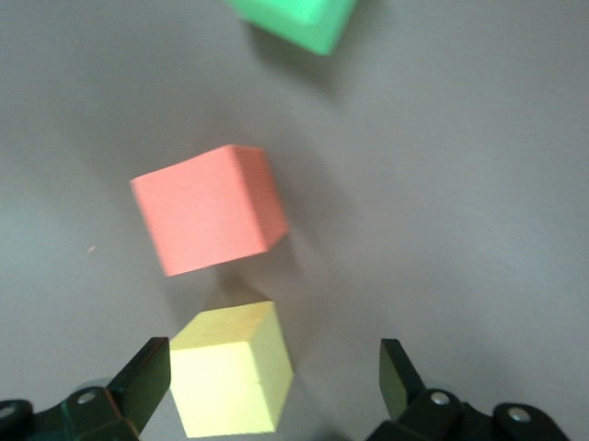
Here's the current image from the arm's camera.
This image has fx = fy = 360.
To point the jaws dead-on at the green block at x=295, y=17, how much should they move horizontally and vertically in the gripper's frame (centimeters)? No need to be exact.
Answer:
1 centimeter to the right and 16 centimeters up
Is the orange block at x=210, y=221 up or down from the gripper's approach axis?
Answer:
up
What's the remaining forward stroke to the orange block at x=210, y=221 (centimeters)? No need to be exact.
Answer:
around 4 centimeters
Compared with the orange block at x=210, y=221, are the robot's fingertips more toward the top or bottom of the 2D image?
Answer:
bottom
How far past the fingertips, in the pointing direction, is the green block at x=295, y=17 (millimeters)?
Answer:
around 18 millimeters
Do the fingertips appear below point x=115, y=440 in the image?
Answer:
no
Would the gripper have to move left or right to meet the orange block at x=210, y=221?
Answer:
left
